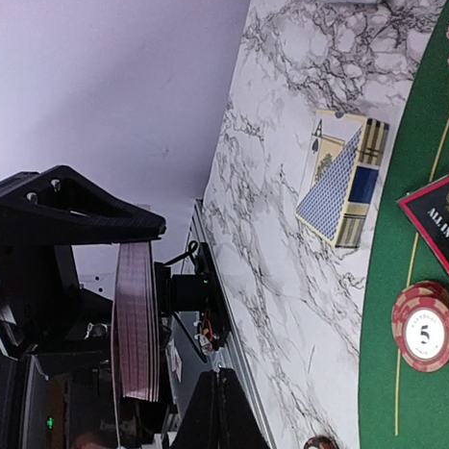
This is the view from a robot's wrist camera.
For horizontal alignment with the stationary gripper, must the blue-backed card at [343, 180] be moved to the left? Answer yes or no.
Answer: Yes.
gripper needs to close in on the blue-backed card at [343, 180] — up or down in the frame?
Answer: Up.
